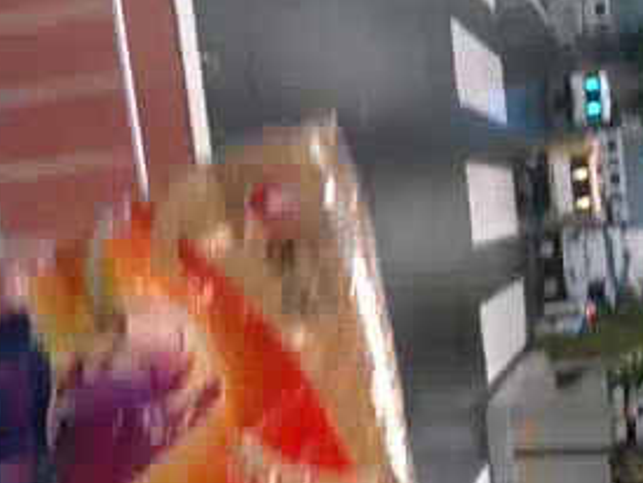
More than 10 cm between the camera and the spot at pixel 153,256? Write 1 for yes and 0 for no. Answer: 1
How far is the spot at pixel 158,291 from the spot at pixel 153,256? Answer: distance from the spot at pixel 158,291 to the spot at pixel 153,256 is roughly 1.1 cm
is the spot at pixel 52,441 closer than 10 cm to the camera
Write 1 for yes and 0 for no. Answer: 0
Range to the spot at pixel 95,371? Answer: In this image, the depth of the spot at pixel 95,371 is roughly 26.1 cm.
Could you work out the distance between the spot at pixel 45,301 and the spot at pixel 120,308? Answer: The Euclidean distance from the spot at pixel 45,301 to the spot at pixel 120,308 measures 2.5 cm.
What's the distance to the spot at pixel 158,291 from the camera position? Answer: The spot at pixel 158,291 sits 26.6 cm from the camera.
